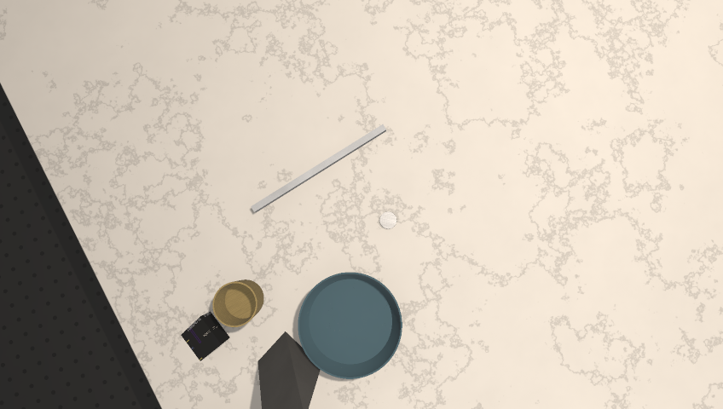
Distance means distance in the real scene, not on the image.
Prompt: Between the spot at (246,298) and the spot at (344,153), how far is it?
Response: around 218 mm

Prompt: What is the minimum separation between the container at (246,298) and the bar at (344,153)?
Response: around 85 mm

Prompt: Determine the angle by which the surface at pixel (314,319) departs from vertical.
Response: around 90 degrees

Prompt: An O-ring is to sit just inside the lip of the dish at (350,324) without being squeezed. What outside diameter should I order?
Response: around 120 mm

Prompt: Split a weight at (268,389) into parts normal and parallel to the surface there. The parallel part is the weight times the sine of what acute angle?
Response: around 65 degrees

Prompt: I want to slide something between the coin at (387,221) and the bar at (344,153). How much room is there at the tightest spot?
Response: around 88 mm

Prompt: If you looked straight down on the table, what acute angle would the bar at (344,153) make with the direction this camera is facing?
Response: around 57 degrees

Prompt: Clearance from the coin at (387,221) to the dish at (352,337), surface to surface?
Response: around 65 mm

